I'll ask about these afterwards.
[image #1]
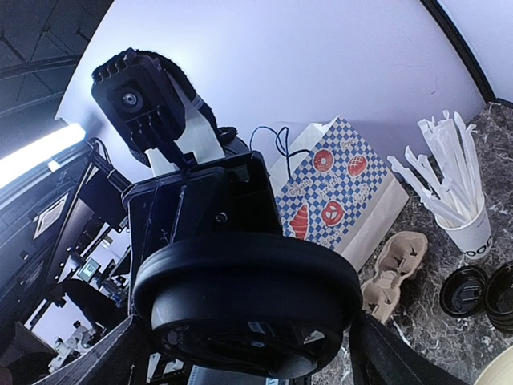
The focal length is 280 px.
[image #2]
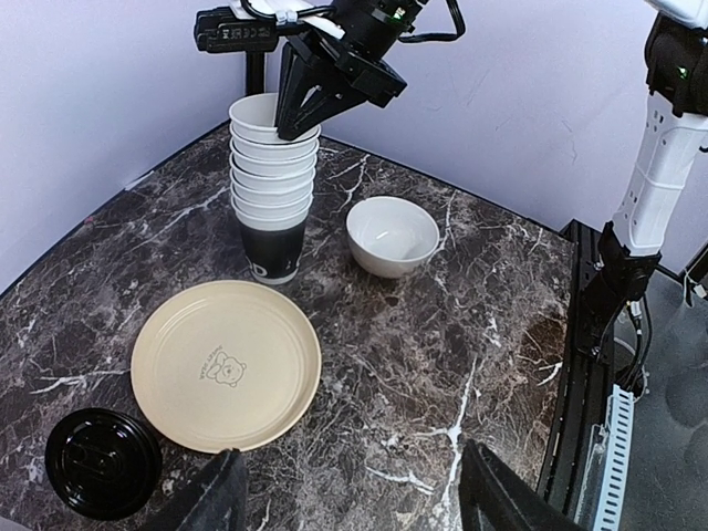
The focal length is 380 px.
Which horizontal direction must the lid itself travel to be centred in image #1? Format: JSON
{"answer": "left"}
